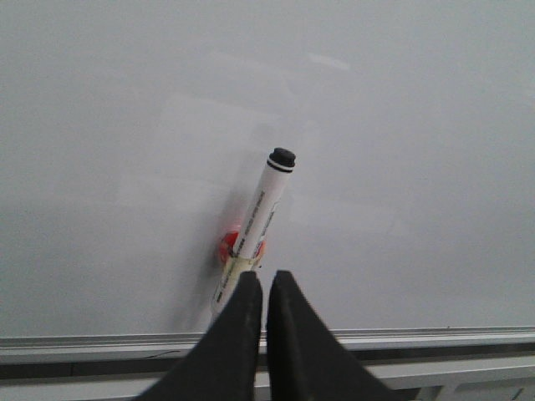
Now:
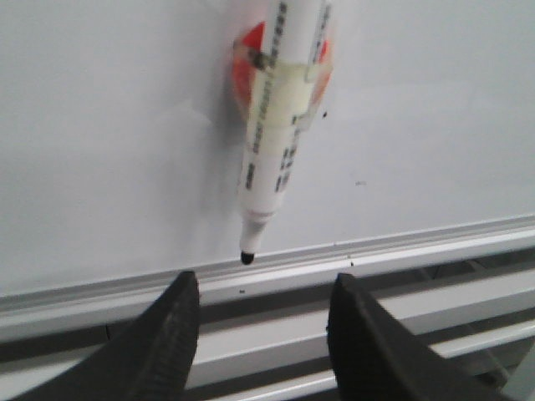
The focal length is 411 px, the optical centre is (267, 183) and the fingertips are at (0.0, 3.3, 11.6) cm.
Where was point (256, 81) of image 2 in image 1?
[228, 260]
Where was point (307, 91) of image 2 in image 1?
[249, 266]
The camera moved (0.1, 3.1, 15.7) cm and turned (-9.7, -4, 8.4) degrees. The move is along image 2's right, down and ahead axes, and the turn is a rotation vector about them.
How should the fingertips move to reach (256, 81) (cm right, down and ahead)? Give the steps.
Match in image 1: (228, 260)
Lens distortion: small
Without the rotation = (228, 260) rotated by (9.7, 4, -8.4) degrees = (264, 192)
Shift in y = 192 - 81 = 111 px
Pixels from centre = 192 - 183 = 9 px
Depth = (focal length × move down - pixels from centre × move ahead) / shift = (411 × 3.1 - 9 × 15.7) / 111 = (1274.1 - 141.3) / 111 = 1132.8 / 111 = 10.2 cm
Right of the camera = (x - centre x) × depth / focal length = (256 - 267) × 10.2 / 411 = -0.3 cm
Down from the camera = (y - centre y) × depth / focal length = (81 - 183) × 10.2 / 411 = -2.5 cm
From the fingertips = (right, down, depth) - fingertips = (-0.3, -2.5, 10.2) - (0.0, 3.3, 11.6) = (-0.3, -5.8, -1.4) cm
Between the fingers? no
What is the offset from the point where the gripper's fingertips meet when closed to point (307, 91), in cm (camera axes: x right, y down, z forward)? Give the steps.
Match in image 1: (249, 266)
Lens distortion: small
Without the rotation = (249, 266) rotated by (9.7, 4, -8.4) degrees = (285, 195)
Shift in y = 195 - 91 = 104 px
Pixels from centre = 195 - 183 = 12 px
Depth = (focal length × move down - pixels from centre × move ahead) / shift = (411 × 3.1 - 12 × 15.7) / 104 = (1274.1 - 188.4) / 104 = 1085.7 / 104 = 10.4 cm
Right of the camera = (x - centre x) × depth / focal length = (307 - 267) × 10.4 / 411 = 1.0 cm
Down from the camera = (y - centre y) × depth / focal length = (91 - 183) × 10.4 / 411 = -2.3 cm
From the fingertips = (right, down, depth) - fingertips = (1.0, -2.3, 10.4) - (0.0, 3.3, 11.6) = (1.0, -5.6, -1.2) cm
Between the fingers? no
